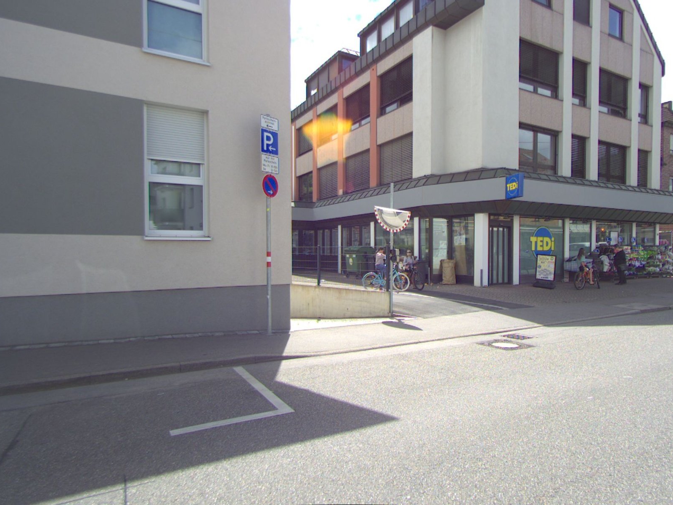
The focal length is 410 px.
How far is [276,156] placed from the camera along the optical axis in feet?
24.9

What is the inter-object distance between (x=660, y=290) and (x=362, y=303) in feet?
36.0

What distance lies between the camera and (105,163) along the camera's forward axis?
6.58 m

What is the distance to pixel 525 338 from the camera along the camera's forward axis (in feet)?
24.1

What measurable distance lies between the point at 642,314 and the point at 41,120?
12735mm

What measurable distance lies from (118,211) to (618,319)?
10.3 meters

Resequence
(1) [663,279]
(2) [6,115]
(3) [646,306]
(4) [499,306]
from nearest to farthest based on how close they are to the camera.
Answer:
1. (2) [6,115]
2. (4) [499,306]
3. (3) [646,306]
4. (1) [663,279]

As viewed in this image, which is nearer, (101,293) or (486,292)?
(101,293)

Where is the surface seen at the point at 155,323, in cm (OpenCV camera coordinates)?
(-298, 113, 693)

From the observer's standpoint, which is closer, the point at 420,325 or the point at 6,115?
the point at 6,115

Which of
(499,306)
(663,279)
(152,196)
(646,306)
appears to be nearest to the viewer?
(152,196)

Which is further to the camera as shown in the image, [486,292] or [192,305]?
[486,292]

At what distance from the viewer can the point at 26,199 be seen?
20.1 ft

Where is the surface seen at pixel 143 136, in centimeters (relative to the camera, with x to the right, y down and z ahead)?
(-319, -184, 699)

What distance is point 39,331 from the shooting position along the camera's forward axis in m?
6.24

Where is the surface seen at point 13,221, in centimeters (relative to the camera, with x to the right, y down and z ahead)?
(-460, -43, 608)

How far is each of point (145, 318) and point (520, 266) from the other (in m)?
13.4

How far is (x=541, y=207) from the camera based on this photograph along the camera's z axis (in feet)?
49.4

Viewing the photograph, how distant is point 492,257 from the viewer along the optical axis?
1502cm

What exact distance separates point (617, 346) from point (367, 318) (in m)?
4.56

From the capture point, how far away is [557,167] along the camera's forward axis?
16713mm

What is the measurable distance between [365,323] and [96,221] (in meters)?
5.09

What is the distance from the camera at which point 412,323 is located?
857 centimetres
